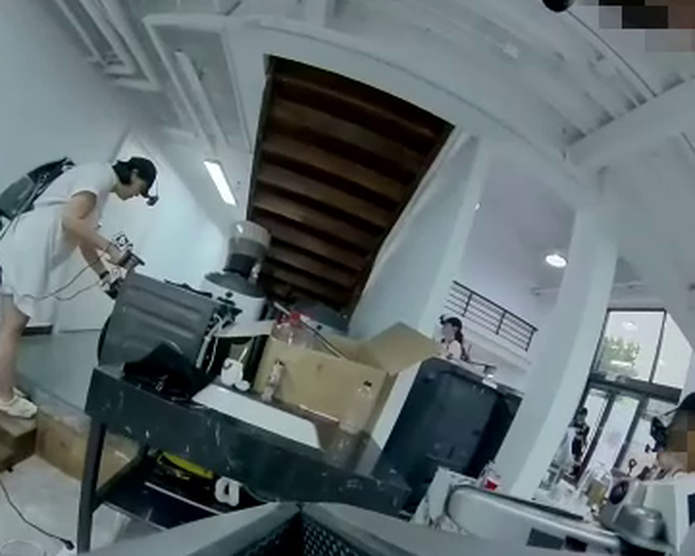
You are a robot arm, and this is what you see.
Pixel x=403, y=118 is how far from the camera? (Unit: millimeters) 2008 millimeters.
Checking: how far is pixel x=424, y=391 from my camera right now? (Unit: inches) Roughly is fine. 61 inches.
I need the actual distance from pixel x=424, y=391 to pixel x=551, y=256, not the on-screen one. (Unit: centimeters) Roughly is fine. 274 centimeters.
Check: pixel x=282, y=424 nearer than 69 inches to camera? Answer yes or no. Yes.
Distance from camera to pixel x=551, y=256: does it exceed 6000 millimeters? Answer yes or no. No.
